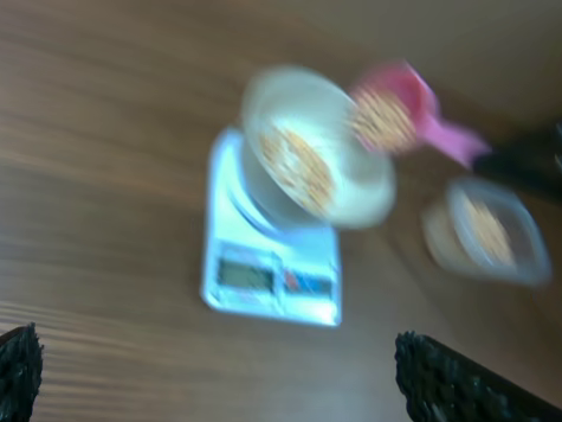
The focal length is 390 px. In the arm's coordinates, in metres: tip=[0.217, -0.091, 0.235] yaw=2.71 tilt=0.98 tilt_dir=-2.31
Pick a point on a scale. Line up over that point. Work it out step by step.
Scale: pixel (270, 264)
Spot straight below the gripper: (98, 384)
Gap right in the image ≈ 0.149 m
Gap up in the image ≈ 0.114 m
Image right, in the arm's axes = (cos(yaw), sin(yaw)) = (cos(2.71), sin(2.71)) = (-0.908, 0.418)
Image up, in the arm's axes = (-sin(yaw), cos(yaw)) = (-0.418, -0.908)
Move = gap right · image right + gap up · image up = 0.149 · (-0.908, 0.418) + 0.114 · (-0.418, -0.908) = (-0.183, -0.041) m
Goal = tip + move = (0.217, -0.091) + (-0.183, -0.041) = (0.034, -0.132) m
Length of the move = √((-0.183)² + (-0.041)²) = 0.188 m
Lined up to begin with (within 0.02 m)? 0.188 ≥ 0.02, so no
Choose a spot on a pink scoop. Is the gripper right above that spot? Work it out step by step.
Pink scoop: pixel (396, 78)
Spot straight below the gripper: (98, 384)
Gap right in the image ≈ 0.203 m
Gap up in the image ≈ 0.251 m
Image right, in the arm's axes = (cos(yaw), sin(yaw)) = (cos(2.71), sin(2.71)) = (-0.908, 0.418)
Image up, in the arm's axes = (-sin(yaw), cos(yaw)) = (-0.418, -0.908)
Move = gap right · image right + gap up · image up = 0.203 · (-0.908, 0.418) + 0.251 · (-0.418, -0.908) = (-0.289, -0.143) m
Goal = tip + move = (0.217, -0.091) + (-0.289, -0.143) = (-0.072, -0.234) m
Length of the move = √((-0.289)² + (-0.143)²) = 0.322 m
Lined up (within 0.02 m)? 0.322 ≥ 0.02, so no
